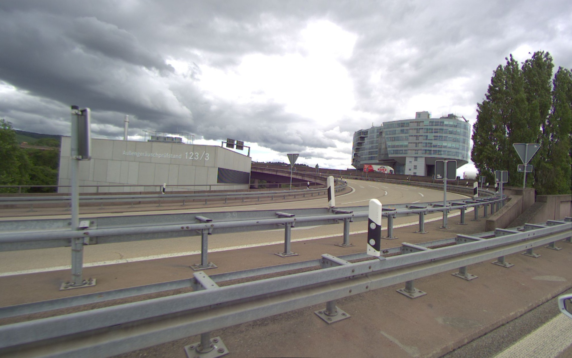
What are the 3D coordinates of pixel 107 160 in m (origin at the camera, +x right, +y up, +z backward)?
(-36.30, 4.07, -59.12)

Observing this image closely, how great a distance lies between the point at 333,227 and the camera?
310 inches

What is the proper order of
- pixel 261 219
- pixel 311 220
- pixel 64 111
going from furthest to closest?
1. pixel 311 220
2. pixel 261 219
3. pixel 64 111

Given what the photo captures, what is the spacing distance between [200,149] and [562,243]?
54934 mm

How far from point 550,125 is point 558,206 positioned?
3305 centimetres

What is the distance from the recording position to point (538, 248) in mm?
6297

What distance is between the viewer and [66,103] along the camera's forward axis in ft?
9.76

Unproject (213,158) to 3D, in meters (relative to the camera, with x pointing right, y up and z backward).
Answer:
(-14.27, 4.11, -55.70)

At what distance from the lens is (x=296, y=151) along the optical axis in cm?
2394

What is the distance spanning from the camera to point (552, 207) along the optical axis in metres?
9.44

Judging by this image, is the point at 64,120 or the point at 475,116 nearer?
the point at 64,120

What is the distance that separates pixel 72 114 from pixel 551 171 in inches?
1804

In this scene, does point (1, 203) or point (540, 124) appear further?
point (540, 124)

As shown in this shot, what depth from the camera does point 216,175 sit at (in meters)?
56.2

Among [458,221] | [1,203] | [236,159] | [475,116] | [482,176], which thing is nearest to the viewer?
[458,221]

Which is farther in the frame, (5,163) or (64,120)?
(5,163)

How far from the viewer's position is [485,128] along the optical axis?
31.8 meters

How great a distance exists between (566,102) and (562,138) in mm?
9495

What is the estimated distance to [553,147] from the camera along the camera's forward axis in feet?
113

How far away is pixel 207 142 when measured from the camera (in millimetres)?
55973

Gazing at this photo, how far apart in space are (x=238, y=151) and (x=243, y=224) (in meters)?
64.9

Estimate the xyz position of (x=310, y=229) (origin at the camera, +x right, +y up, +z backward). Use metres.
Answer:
(0.57, -1.17, -7.46)

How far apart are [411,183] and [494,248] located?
46.1 m
